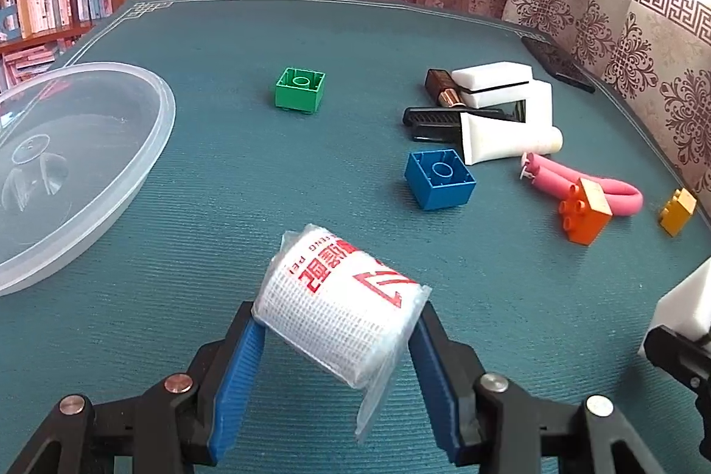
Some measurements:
### Turned upside down by a half turn, would the image show the orange block at column 587, row 212 in its left half?
yes

### Adding atmospheric haze in post, where far objects fade toward gray, which of the bagged gauze roll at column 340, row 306 or the white tube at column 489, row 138 would keep more of its original color?
the bagged gauze roll

### If the image were cropped to keep only x < width / 2, would the white tube be cut out?
yes

### Cropping away the lower part of the picture bit by bit, which of the white tube or the orange block at column 587, row 212 is the last to remain?
the white tube

### If the green block at column 299, row 86 and the orange block at column 587, row 212 swapped places, which way would the green block at column 299, row 86 have to move across the image, right or left?
right

### Hit the white tube from its left side, as seen in the image: would it move toward the picture's middle?
no

